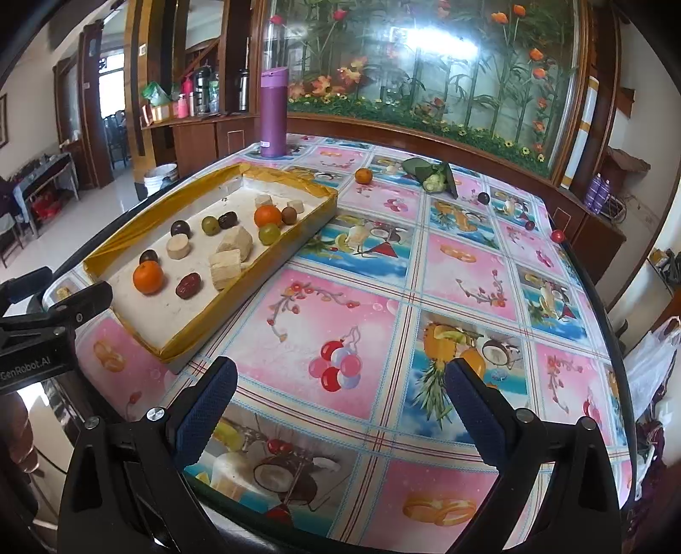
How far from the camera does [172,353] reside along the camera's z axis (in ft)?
0.518

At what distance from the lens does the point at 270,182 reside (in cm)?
37.5

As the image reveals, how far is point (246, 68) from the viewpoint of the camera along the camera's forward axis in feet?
3.754

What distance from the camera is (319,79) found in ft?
3.583

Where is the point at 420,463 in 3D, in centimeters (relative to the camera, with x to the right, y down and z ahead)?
(5.6, 12.1, 14.1)

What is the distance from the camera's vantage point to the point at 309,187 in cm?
35.4

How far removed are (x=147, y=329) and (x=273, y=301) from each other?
0.126 meters

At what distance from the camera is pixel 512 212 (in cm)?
47.6

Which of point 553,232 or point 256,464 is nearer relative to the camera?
point 256,464

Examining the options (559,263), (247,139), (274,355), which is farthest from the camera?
(247,139)

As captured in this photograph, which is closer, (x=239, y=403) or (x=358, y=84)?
(x=239, y=403)

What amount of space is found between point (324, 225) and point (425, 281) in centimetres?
14.6

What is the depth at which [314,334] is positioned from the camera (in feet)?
0.709

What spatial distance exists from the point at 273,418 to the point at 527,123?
1.628m

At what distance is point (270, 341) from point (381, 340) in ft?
0.306

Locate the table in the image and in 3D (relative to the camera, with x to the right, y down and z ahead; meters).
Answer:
[426,298], at (0.091, 0.015, 0.260)

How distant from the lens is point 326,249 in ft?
0.995

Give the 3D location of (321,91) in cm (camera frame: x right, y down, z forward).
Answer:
(-9.4, -104.6, 113.7)
